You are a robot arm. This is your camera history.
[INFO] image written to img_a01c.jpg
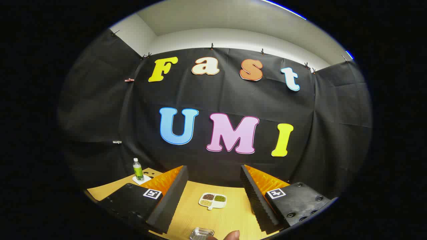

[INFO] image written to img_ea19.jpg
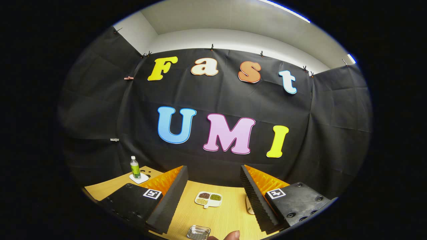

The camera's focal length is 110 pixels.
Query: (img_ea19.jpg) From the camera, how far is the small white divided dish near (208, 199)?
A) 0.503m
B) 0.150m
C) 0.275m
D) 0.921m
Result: A)
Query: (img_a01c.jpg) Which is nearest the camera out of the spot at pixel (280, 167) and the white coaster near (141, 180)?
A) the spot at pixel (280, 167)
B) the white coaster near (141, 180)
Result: B)
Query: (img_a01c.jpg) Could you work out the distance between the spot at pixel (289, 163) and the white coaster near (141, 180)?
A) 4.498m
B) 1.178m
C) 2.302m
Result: B)
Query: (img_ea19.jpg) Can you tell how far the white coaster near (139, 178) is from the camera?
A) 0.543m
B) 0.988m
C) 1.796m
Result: A)
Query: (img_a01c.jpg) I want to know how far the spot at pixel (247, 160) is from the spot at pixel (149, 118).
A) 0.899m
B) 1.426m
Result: A)
